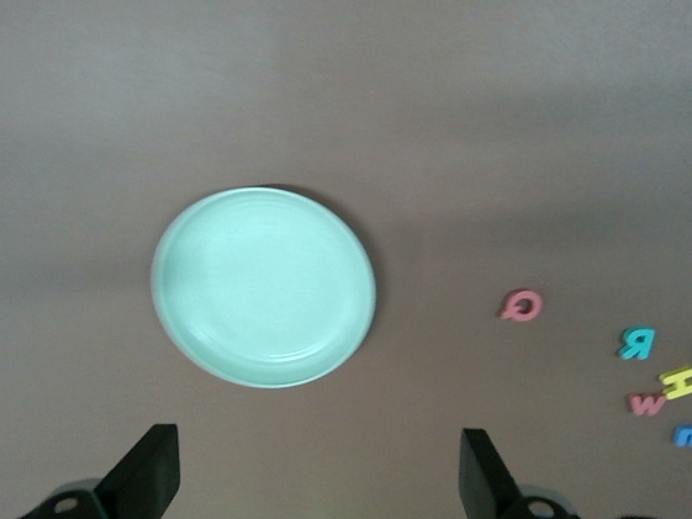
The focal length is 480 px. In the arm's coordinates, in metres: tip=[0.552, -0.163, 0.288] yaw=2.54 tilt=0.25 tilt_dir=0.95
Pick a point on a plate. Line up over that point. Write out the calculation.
Plate: pixel (265, 291)
Where the gripper would land: (339, 236)
Error right in the picture ~ -0.073 m
Error up in the picture ~ -0.055 m
Picture right, in the arm's axes = (cos(yaw), sin(yaw)) = (cos(2.54), sin(2.54)) = (-0.824, 0.566)
Picture up, in the arm's axes = (-sin(yaw), cos(yaw)) = (-0.566, -0.824)
Move = error right * picture right + error up * picture up = -0.073 * (-0.824, 0.566) + (-0.055) * (-0.566, -0.824) = (0.091, 0.004) m
New position = tip + move = (0.552, -0.163) + (0.091, 0.004) = (0.643, -0.159) m
Length of the move = sqrt(0.091**2 + 0.004**2) = 0.091 m
Lined up before moving (within 0.02 m)? 0.091 >= 0.02, so no
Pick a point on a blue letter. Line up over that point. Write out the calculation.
Blue letter: pixel (638, 339)
Where the gripper would land: (339, 236)
Error right in the picture ~ 0.300 m
Error up in the picture ~ -0.118 m
Picture right, in the arm's axes = (cos(yaw), sin(yaw)) = (cos(2.54), sin(2.54)) = (-0.824, 0.566)
Picture up, in the arm's axes = (-sin(yaw), cos(yaw)) = (-0.566, -0.824)
Move = error right * picture right + error up * picture up = 0.300 * (-0.824, 0.566) + (-0.118) * (-0.566, -0.824) = (-0.180, 0.267) m
New position = tip + move = (0.552, -0.163) + (-0.180, 0.267) = (0.372, 0.104) m
Length of the move = sqrt((-0.180)**2 + 0.267**2) = 0.322 m
Lined up before moving (within 0.02 m)? 0.322 >= 0.02, so no
